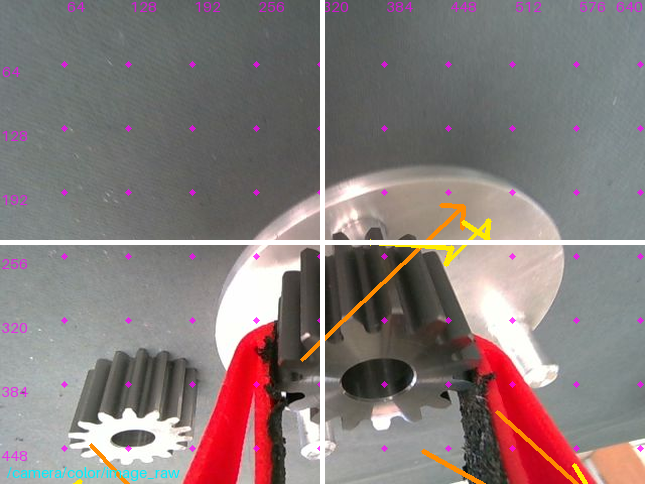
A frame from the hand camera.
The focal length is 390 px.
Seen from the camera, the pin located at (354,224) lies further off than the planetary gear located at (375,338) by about 5 cm.
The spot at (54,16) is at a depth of 8 cm.
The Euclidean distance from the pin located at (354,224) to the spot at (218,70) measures 6 cm.
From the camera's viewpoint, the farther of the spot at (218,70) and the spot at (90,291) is the spot at (90,291).
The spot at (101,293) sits 13 cm from the camera.
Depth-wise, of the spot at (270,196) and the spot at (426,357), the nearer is the spot at (426,357).
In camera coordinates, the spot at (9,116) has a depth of 9 cm.
